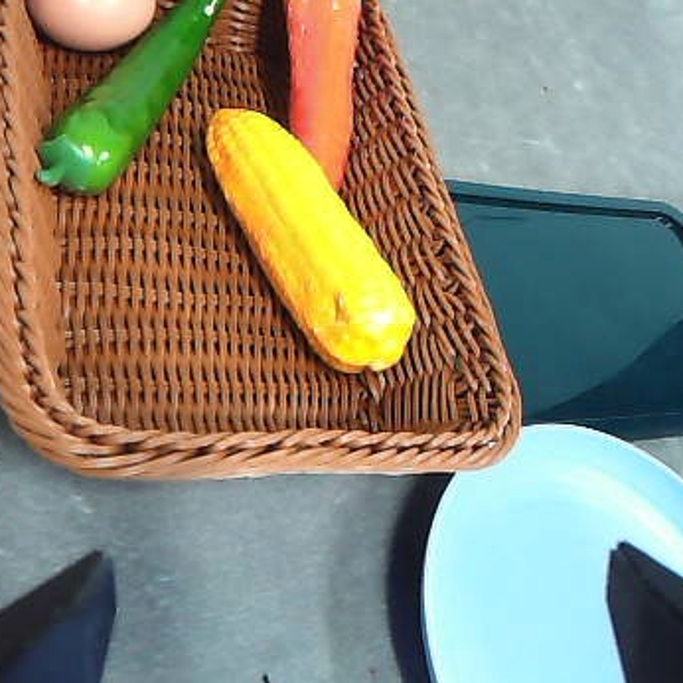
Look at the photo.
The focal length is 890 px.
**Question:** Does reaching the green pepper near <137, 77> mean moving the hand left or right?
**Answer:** left

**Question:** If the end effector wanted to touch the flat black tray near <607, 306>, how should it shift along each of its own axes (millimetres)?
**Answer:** 142 right, then 87 down, then 401 forward

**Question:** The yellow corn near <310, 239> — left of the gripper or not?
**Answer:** Yes.

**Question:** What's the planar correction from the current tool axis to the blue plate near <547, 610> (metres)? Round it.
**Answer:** 0.08 right, then 0.17 down

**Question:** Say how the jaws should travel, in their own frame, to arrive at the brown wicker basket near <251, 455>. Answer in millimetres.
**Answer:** 37 left, then 59 down, then 153 forward

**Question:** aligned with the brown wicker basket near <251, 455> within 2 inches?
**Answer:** No.

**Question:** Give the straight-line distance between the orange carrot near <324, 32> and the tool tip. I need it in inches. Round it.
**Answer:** 14

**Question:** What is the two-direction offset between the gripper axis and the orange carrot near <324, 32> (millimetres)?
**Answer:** 20 left, then 66 up

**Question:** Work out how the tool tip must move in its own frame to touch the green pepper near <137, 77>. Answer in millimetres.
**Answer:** 99 left, then 48 up, then 300 forward

